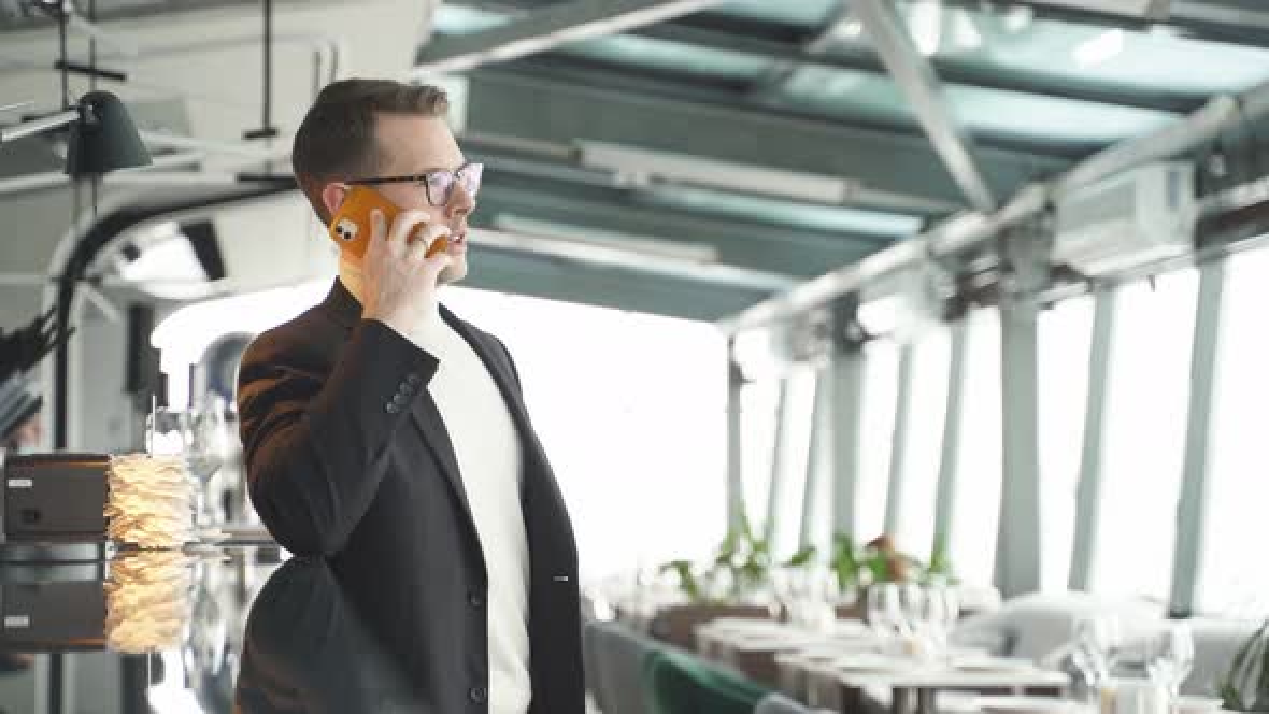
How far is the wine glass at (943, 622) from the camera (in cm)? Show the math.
Opposite edges: (940, 583), (940, 653)
True span ≈ 21.6 cm
Span in pixels = 653 - 583 = 70 px
Focal length ≈ 1840 px
Distance = focal length * true span / span in pixels = 1840 * 21.6 / 70 = 567.8 cm
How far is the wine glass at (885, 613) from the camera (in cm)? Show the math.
Opposite edges: (880, 582), (894, 652)
True span ≈ 22.2 cm
Span in pixels = sqrt((894 - 880)^2 + (652 - 582)^2) = 71 px
Distance = focal length * true span / span in pixels = 1840 * 22.2 / 71 = 575.3 cm
